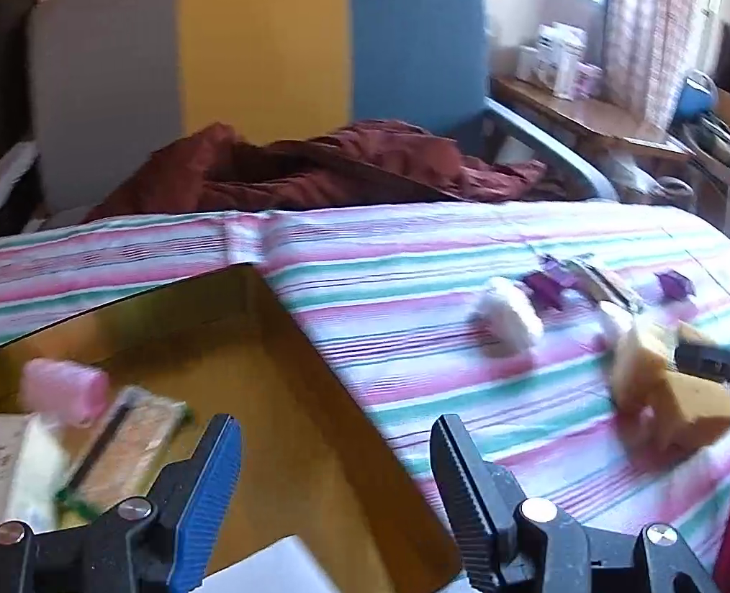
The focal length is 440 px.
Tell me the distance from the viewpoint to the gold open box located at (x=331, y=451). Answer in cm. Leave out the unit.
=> 28.7
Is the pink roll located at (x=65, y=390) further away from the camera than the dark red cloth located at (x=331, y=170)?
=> No
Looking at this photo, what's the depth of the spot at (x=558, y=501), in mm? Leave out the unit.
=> 266
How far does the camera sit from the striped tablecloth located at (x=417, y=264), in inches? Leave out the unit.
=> 18.4
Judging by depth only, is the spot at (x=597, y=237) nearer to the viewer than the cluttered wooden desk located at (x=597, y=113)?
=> Yes
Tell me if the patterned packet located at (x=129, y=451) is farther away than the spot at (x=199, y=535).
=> Yes
